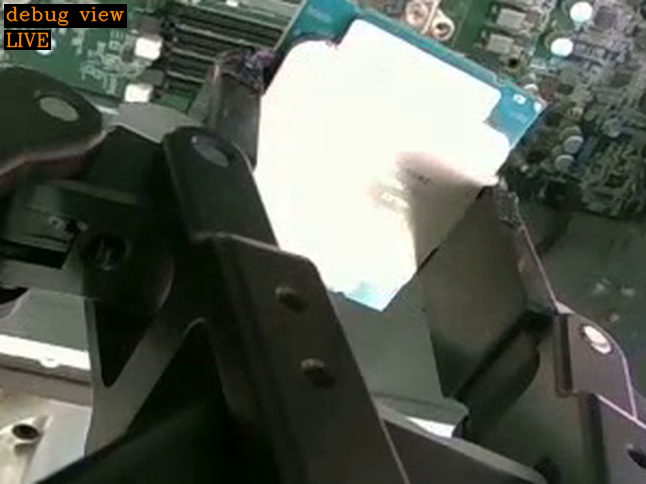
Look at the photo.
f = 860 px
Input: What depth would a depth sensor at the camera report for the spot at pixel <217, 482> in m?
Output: 0.073 m
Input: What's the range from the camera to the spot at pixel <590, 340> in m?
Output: 0.119 m
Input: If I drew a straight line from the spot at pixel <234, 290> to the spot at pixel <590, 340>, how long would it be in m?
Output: 0.057 m
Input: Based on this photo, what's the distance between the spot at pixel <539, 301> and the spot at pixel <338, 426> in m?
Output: 0.060 m
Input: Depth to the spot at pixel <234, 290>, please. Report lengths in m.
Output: 0.086 m
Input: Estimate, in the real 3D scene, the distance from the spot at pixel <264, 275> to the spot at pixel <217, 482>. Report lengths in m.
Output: 0.024 m
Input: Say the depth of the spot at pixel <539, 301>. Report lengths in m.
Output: 0.126 m
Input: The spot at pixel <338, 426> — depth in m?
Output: 0.075 m
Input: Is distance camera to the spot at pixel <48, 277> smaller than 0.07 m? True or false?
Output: False
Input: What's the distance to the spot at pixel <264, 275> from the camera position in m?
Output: 0.089 m
